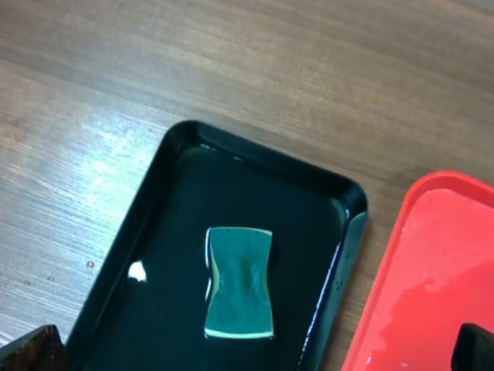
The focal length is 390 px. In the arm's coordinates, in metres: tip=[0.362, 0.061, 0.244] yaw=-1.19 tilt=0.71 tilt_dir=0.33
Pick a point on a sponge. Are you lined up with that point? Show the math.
Sponge: at (240, 317)
Where the gripper would land if lowered vertically: (244, 321)
Offset right in the image ≈ -0.004 m
Offset up in the image ≈ 0.003 m
Image right, in the arm's axes = (cos(yaw), sin(yaw)) = (cos(-1.19), sin(-1.19)) = (0.372, -0.928)
Image up, in the arm's axes = (-sin(yaw), cos(yaw)) = (0.928, 0.372)
Move = offset right · image right + offset up · image up = -0.004 · (0.372, -0.928) + 0.003 · (0.928, 0.372) = (0.001, 0.005) m
Goal = tip + move = (0.362, 0.061) + (0.001, 0.005) = (0.363, 0.066) m
Length of the move = √(0.001² + 0.005²) = 0.005 m
Lined up (within 0.02 m)? 0.005 < 0.02, so yes
